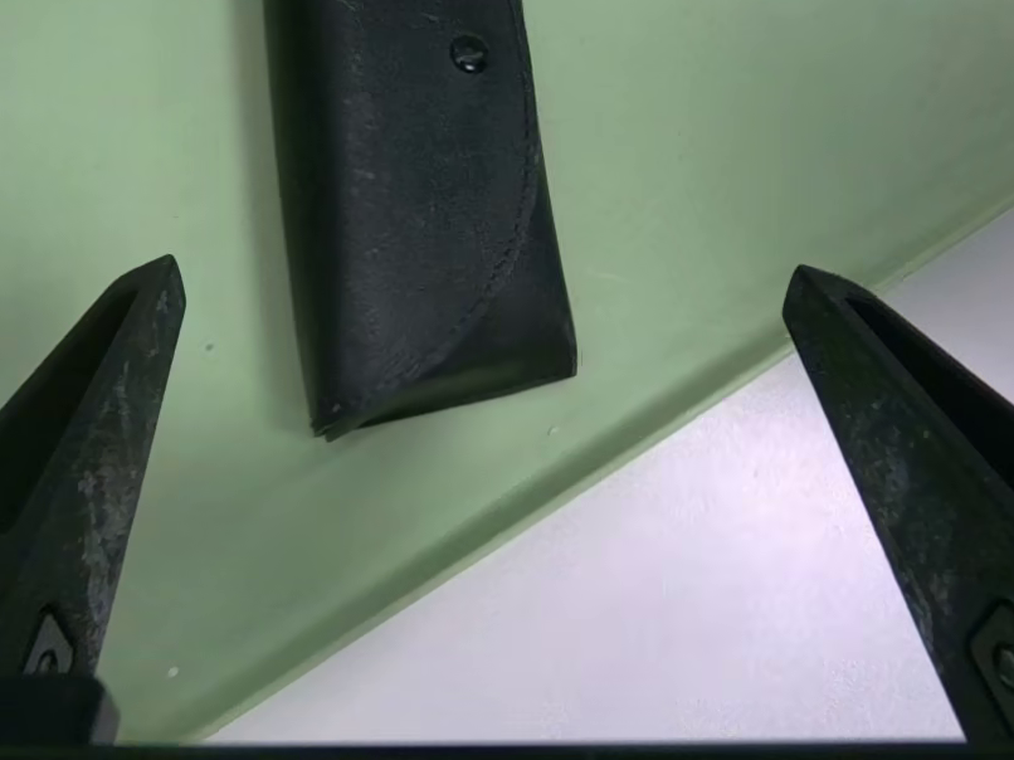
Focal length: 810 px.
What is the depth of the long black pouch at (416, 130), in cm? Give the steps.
Actual size ≈ 6.5 cm
Edges: (276, 150), (537, 114)
Size in pixels = sqrt((537 - 276)^2 + (150 - 114)^2) = 263 px
Depth = focal length * actual size / size in pixels = 810 * 6.5 / 263 = 20.0 cm
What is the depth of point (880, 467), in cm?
9.6
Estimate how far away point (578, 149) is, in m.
0.23
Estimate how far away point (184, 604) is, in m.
0.22
